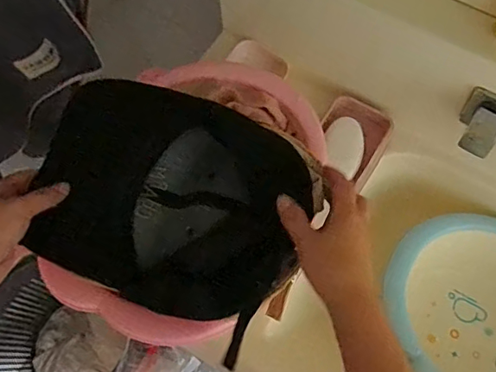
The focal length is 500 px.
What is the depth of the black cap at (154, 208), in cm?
45.4
